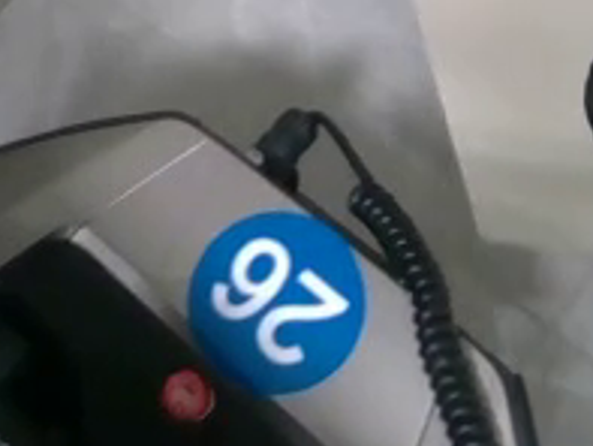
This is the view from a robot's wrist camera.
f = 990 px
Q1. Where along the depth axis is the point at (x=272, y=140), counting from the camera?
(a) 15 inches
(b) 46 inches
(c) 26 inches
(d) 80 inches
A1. c

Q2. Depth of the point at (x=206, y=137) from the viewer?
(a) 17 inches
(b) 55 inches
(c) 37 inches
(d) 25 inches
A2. d

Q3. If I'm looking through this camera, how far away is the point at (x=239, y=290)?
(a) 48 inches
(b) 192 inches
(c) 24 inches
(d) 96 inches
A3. c

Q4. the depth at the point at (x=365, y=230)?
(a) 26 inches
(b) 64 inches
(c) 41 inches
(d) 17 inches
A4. a

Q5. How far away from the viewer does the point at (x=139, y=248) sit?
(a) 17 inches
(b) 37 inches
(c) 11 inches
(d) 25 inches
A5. d

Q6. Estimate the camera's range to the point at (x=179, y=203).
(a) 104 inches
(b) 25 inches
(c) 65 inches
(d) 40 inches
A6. b

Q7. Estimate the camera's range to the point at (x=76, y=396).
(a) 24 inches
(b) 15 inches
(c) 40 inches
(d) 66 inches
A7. a

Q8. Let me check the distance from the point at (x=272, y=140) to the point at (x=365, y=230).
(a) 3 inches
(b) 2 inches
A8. a

